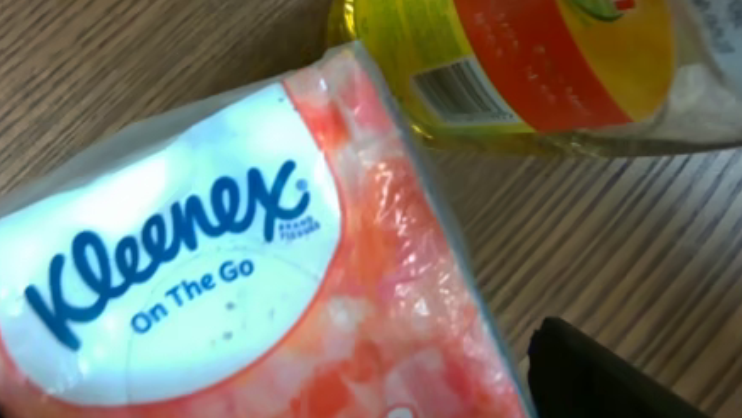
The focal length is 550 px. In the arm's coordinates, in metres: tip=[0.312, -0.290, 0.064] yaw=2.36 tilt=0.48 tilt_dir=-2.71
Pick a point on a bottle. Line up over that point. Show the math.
Bottle: pixel (590, 4)
Spot straight below the gripper: (296, 352)
Error right in the picture ≈ 0.033 m
Error up in the picture ≈ 0.054 m
Picture right, in the arm's axes = (cos(yaw), sin(yaw)) = (cos(2.36), sin(2.36)) = (-0.710, 0.704)
Picture up, in the arm's axes = (-sin(yaw), cos(yaw)) = (-0.704, -0.710)
Move = error right × picture right + error up × picture up = 0.033 × (-0.710, 0.704) + 0.054 × (-0.704, -0.710) = (-0.061, -0.015) m
New position = tip + move = (0.312, -0.290) + (-0.061, -0.015) = (0.251, -0.305) m
Distance to move = √((-0.061)² + (-0.015)²) = 0.063 m
Already lined up (within 0.02 m)? 0.063 ≥ 0.02, so no
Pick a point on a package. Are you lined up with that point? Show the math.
Package: pixel (204, 303)
Spot straight below the gripper: (296, 352)
Error right in the picture ≈ -0.016 m
Error up in the picture ≈ 0.018 m
Picture right, in the arm's axes = (cos(yaw), sin(yaw)) = (cos(2.36), sin(2.36)) = (-0.710, 0.704)
Picture up, in the arm's axes = (-sin(yaw), cos(yaw)) = (-0.704, -0.710)
Move = error right × picture right + error up × picture up = -0.016 × (-0.710, 0.704) + 0.018 × (-0.704, -0.710) = (-0.001, -0.024) m
New position = tip + move = (0.312, -0.290) + (-0.001, -0.024) = (0.311, -0.314) m
Distance to move = √((-0.001)² + (-0.024)²) = 0.024 m
Lined up (within 0.02 m)? 0.024 ≥ 0.02, so no
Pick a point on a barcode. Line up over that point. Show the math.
Barcode: pixel (457, 90)
Spot straight below the gripper: (296, 352)
Error right in the picture ≈ 0.036 m
Error up in the picture ≈ 0.047 m
Picture right, in the arm's axes = (cos(yaw), sin(yaw)) = (cos(2.36), sin(2.36)) = (-0.710, 0.704)
Picture up, in the arm's axes = (-sin(yaw), cos(yaw)) = (-0.704, -0.710)
Move = error right × picture right + error up × picture up = 0.036 × (-0.710, 0.704) + 0.047 × (-0.704, -0.710) = (-0.059, -0.008) m
New position = tip + move = (0.312, -0.290) + (-0.059, -0.008) = (0.253, -0.298) m
Distance to move = √((-0.059)² + (-0.008)²) = 0.060 m
Already lined up (within 0.02 m)? 0.060 ≥ 0.02, so no
